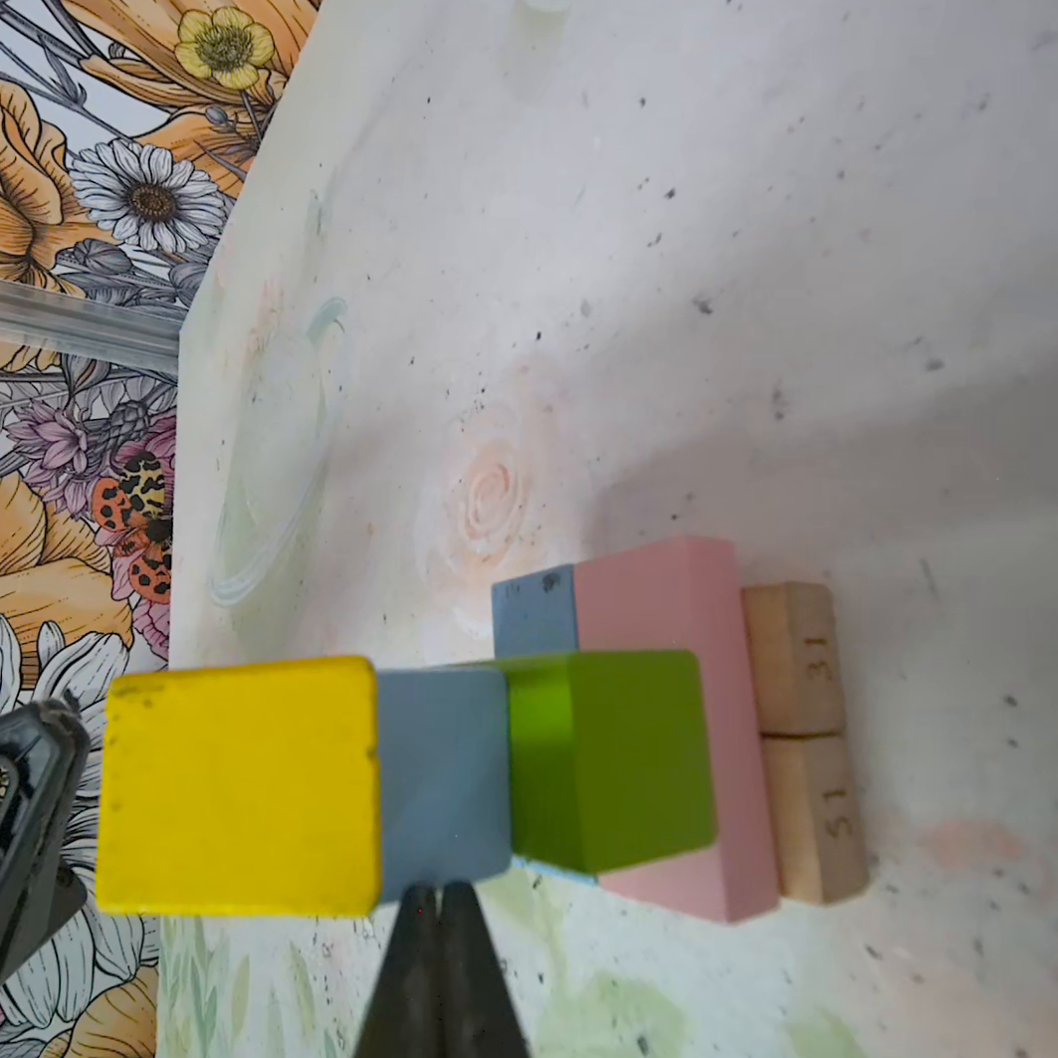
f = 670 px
If the pink brick at 658,597 had been mistakenly moved to exactly where the light blue cube at 439,710 is, which way would it need to go back in the image, right or left?
right
If someone behind the camera can't find the pink brick at 658,597, should I say check to the right or left of the light blue cube at 439,710?
right
